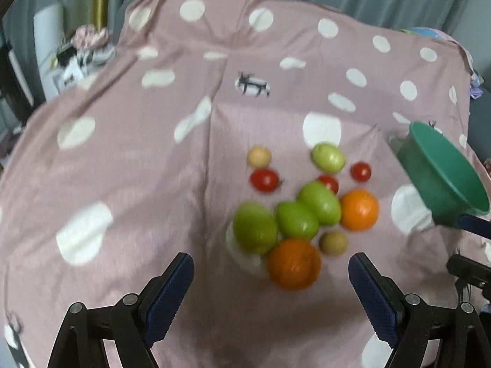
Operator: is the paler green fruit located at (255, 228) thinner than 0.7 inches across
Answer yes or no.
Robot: No.
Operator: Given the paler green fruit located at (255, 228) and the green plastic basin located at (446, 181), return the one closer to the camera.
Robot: paler green fruit
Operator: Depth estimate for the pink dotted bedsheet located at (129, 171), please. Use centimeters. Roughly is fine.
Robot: 20
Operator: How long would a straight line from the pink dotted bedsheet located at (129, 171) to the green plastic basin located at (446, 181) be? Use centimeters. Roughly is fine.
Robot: 38
